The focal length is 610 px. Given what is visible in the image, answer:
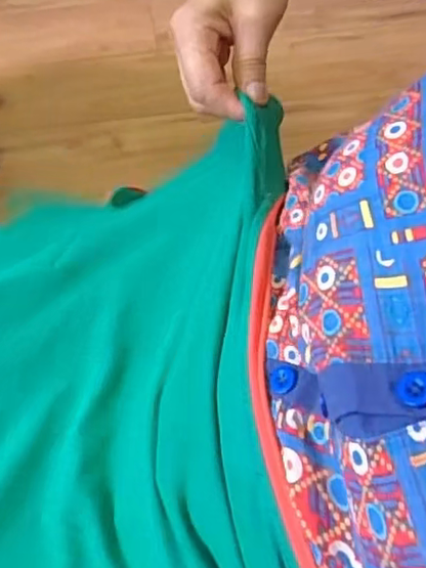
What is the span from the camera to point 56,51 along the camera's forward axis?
3.942ft

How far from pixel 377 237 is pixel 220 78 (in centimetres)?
16.1

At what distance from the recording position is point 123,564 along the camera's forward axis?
0.38 meters

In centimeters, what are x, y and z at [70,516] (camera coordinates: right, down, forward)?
(-8.8, 13.3, 38.7)

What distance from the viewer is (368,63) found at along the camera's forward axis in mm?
1223

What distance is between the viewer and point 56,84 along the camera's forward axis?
114.7 cm

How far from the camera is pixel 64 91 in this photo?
44.41 inches

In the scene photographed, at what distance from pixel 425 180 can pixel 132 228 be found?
231 mm

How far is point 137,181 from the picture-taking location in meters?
1.08

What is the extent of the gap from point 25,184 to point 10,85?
262 mm

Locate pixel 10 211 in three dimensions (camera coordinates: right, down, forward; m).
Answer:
(-0.365, -0.132, 1.052)

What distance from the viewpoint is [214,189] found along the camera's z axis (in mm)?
414

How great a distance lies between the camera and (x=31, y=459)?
1.309ft

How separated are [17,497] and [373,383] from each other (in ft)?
0.82

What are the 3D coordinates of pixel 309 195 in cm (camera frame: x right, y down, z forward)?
(5.1, -5.1, 34.4)

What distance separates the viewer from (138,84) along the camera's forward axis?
1174 mm
